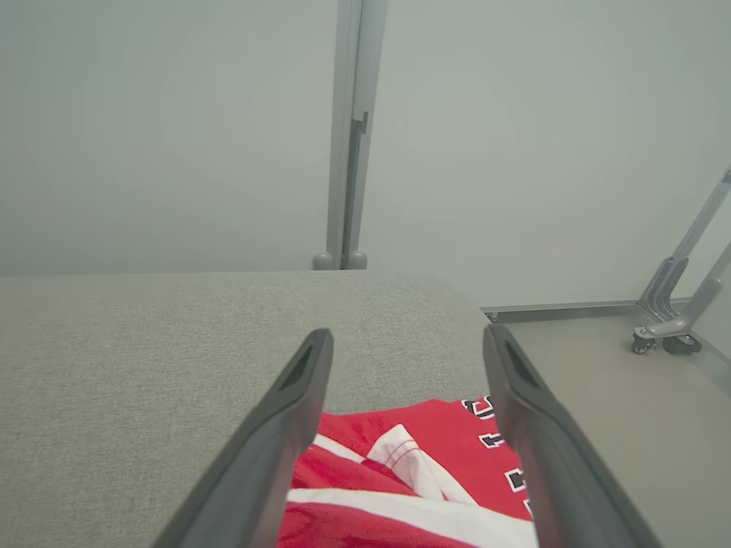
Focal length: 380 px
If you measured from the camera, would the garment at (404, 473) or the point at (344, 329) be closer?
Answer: the garment at (404, 473)
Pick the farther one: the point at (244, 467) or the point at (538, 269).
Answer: the point at (538, 269)
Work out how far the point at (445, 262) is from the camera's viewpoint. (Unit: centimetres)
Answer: 80.6 centimeters
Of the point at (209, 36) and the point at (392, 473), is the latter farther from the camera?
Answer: nope
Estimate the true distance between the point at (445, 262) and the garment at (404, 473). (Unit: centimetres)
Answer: 63.3 centimeters
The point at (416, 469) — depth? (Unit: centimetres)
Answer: 20.4 centimeters
